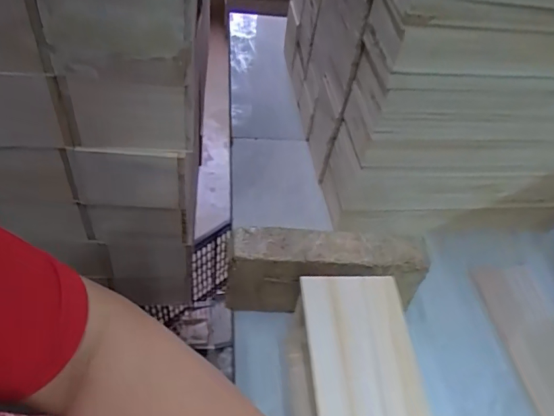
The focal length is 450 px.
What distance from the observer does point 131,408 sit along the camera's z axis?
0.260 meters

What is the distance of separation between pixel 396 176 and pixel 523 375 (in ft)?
0.878

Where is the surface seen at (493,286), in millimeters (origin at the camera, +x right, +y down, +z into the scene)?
(272, 99, 568)

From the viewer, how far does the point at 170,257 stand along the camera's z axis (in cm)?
66.8

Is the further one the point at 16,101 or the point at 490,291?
the point at 490,291

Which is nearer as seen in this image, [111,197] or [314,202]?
[111,197]

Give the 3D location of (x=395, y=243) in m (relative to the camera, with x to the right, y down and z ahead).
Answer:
(0.128, 0.039, 0.487)

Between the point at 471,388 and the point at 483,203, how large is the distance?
22.7 cm

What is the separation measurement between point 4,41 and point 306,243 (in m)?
0.329

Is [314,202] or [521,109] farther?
[314,202]

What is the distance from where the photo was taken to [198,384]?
0.887 ft

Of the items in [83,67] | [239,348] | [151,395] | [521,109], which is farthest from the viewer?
[239,348]

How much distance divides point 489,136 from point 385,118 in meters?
0.127

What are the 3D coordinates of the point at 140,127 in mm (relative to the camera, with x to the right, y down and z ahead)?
(-144, -85, 477)

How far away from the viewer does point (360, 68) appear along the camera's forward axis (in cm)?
50.6

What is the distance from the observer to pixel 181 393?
10.41 inches

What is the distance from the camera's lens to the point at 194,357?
285 millimetres

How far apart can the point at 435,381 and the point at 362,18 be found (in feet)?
1.276

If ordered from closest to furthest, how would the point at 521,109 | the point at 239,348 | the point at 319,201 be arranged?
the point at 521,109
the point at 239,348
the point at 319,201

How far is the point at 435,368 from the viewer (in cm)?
48.9

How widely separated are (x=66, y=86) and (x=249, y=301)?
0.286 m

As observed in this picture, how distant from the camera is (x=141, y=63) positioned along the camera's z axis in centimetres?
41.2

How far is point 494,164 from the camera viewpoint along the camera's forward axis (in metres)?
0.521
